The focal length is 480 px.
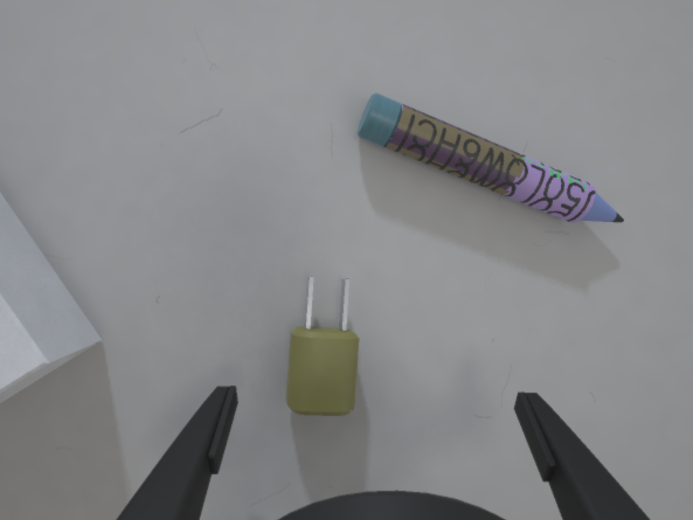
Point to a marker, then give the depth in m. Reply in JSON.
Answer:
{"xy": [480, 161], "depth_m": 0.176}

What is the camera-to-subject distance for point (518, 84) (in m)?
0.199

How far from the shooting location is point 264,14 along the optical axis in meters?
0.178

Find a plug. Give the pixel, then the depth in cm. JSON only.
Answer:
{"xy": [323, 364], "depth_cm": 15.7}

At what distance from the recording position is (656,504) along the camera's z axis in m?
0.205

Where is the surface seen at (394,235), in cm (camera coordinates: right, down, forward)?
(1.9, -1.0, 18.6)

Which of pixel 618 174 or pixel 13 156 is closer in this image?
pixel 13 156

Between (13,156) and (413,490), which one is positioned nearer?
(13,156)

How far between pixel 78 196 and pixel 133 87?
43 mm

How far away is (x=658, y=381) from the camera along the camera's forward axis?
208mm

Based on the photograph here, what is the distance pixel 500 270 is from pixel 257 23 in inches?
5.30

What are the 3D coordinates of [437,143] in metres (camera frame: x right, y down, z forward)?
(0.033, -0.042, 0.173)

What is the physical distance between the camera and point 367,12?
186 millimetres

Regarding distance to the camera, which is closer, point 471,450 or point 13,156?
point 13,156

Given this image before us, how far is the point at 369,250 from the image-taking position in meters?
0.183

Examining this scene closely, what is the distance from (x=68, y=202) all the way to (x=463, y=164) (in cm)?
14.0

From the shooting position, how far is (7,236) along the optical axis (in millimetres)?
141

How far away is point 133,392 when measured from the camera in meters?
0.164

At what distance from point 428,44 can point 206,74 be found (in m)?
0.088
